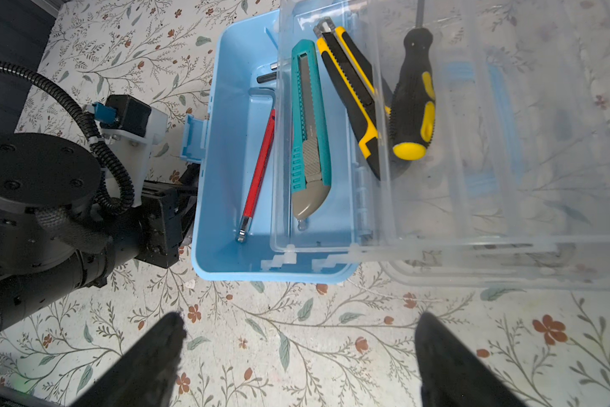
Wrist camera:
**What's the grasp width for the teal utility knife at [308, 130]?**
2.9 centimetres

**Using depth, how far is the yellow-black knife at [351, 87] from the red hex key at [259, 165]?**
15.2 centimetres

**Which would the camera see as farther away: the red hex key at [259, 165] or the teal utility knife at [308, 130]?**
the red hex key

**Figure out the length of the teal utility knife at [308, 130].**
15.6 centimetres

**What's the camera depth reading for the light-blue box at [224, 139]?**
33.3 centimetres

**What is the depth value of the black-yellow screwdriver at [413, 95]?**
16.7 centimetres

